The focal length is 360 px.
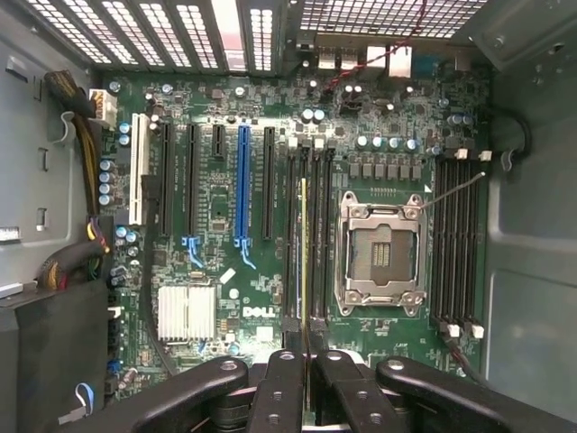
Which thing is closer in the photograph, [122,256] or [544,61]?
[544,61]

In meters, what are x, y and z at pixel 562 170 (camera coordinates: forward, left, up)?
(0.229, -0.179, 0.033)

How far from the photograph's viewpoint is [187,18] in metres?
0.206

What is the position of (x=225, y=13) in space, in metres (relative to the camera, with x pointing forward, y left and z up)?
(0.201, 0.035, 0.118)

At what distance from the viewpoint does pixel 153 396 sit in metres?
0.084

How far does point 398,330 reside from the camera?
29.9 centimetres

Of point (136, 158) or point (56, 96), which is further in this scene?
point (136, 158)

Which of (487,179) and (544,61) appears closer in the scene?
(544,61)

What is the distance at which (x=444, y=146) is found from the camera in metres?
0.297

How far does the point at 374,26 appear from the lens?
0.247 meters

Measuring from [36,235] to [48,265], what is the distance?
2.1 centimetres

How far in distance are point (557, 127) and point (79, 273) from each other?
34.1 centimetres

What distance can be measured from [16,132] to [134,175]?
0.082m

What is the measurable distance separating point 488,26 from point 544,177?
0.109 meters

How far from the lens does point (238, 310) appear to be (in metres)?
0.292

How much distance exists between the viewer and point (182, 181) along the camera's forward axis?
0.288 meters

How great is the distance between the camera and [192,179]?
280 mm
